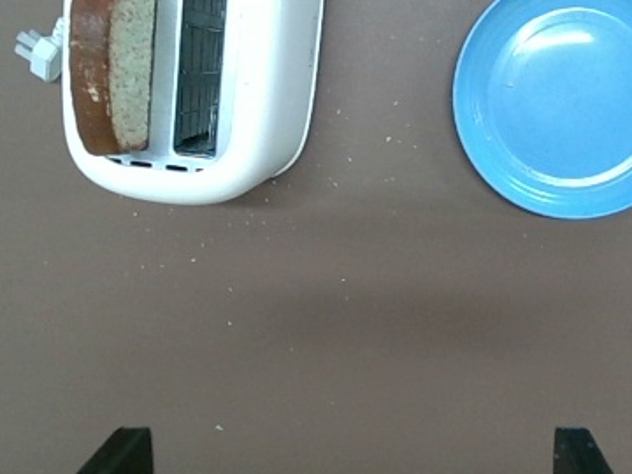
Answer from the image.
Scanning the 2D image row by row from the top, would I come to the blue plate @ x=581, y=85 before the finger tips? yes
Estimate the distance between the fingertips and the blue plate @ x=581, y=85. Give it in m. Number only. 0.441
